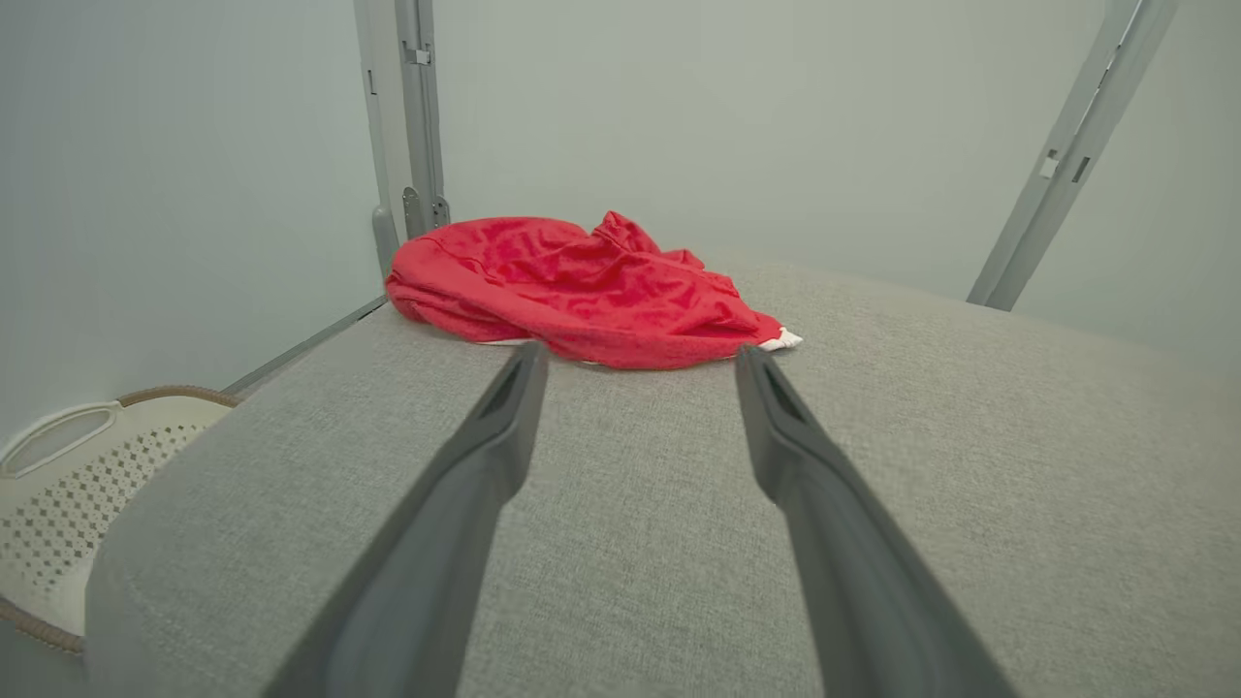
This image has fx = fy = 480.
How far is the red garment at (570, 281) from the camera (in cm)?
36.3
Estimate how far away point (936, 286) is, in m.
0.755
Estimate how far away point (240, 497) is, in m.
0.219
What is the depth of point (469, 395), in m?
0.275
